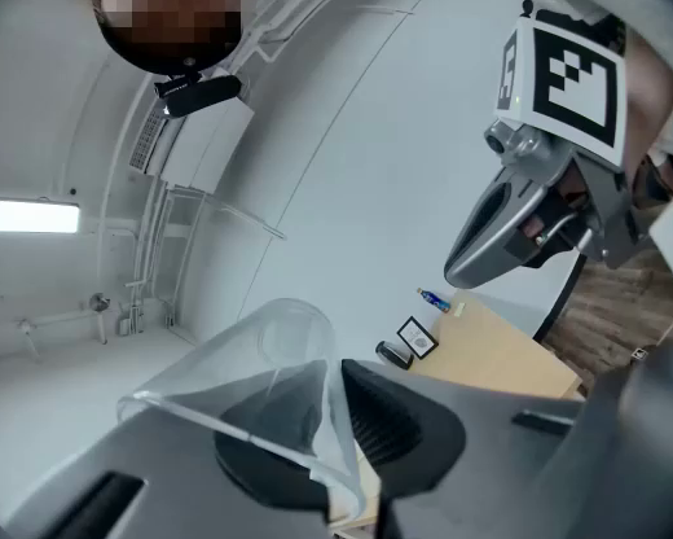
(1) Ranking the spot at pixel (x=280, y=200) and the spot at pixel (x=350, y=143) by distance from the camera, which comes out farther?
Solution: the spot at pixel (x=280, y=200)
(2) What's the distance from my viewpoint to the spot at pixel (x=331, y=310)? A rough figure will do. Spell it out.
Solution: five feet
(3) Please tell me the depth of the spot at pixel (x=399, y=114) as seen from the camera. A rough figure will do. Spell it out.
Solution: four feet
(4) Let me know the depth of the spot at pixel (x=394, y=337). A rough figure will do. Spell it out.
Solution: four feet
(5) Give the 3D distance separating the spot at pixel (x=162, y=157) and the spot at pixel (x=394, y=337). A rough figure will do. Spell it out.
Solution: seven feet
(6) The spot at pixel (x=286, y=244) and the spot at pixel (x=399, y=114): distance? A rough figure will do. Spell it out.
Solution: four feet
